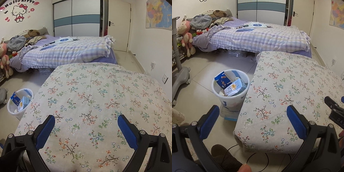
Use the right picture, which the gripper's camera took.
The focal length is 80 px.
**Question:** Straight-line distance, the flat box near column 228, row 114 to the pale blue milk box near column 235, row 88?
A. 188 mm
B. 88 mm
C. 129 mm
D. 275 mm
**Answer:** A.

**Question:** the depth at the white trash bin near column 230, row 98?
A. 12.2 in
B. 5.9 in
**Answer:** A.

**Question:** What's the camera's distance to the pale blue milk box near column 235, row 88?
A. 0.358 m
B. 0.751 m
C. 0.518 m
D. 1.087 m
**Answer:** A.

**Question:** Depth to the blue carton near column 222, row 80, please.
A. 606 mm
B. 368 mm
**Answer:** B.

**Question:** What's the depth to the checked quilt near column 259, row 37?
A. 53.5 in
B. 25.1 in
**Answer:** B.

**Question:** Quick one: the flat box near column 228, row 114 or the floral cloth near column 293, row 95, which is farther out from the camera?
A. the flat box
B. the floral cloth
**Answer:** A.

